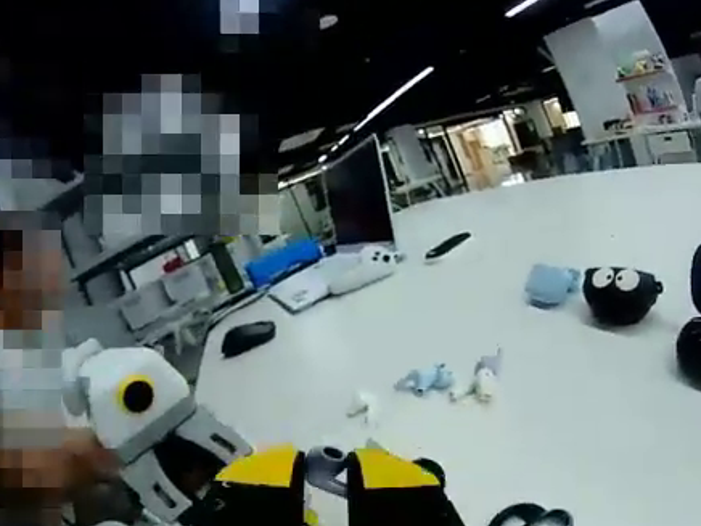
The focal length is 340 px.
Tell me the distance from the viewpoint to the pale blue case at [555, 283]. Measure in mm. around 280 mm
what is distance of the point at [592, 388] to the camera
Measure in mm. around 167 mm
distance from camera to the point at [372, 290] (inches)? around 22.3 in
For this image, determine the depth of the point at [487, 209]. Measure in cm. around 84.9 cm
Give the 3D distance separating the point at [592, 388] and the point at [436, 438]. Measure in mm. around 110 mm
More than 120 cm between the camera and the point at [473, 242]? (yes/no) no
